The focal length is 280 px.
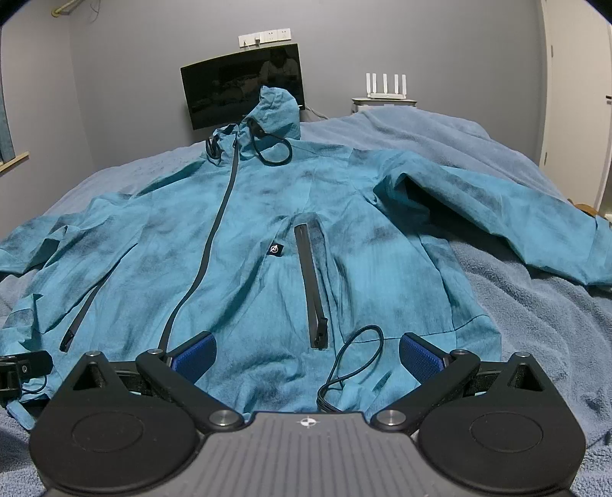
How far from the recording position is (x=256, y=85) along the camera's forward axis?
152.6 centimetres

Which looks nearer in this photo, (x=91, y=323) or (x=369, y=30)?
(x=91, y=323)

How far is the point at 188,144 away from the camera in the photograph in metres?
1.85

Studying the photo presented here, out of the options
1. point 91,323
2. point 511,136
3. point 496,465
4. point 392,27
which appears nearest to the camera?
point 496,465

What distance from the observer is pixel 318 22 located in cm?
137.1

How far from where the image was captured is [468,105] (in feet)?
5.39

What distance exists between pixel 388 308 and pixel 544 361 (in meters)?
0.18

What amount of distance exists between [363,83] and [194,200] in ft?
5.37

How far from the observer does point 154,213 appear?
0.52 meters

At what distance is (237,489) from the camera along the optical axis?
0.117ft

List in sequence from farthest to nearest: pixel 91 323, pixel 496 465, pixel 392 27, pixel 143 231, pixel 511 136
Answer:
pixel 511 136
pixel 392 27
pixel 143 231
pixel 91 323
pixel 496 465

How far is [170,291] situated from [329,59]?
73.25 inches

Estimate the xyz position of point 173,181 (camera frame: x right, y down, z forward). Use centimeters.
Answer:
(-33.3, -20.2, 61.0)

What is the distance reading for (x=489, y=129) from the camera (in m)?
1.73

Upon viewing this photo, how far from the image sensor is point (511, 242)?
0.32 metres

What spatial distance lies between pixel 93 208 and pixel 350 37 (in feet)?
5.98

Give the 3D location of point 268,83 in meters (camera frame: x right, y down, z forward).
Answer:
(-0.272, -1.147, 1.523)

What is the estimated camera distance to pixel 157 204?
54.7 centimetres

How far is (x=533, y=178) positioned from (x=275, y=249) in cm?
56.4

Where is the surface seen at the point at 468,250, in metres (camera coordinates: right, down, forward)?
(0.212, -0.019, 0.340)

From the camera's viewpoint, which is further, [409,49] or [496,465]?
[409,49]

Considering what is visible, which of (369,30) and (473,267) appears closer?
(473,267)

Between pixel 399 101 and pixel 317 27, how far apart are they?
75.8 centimetres
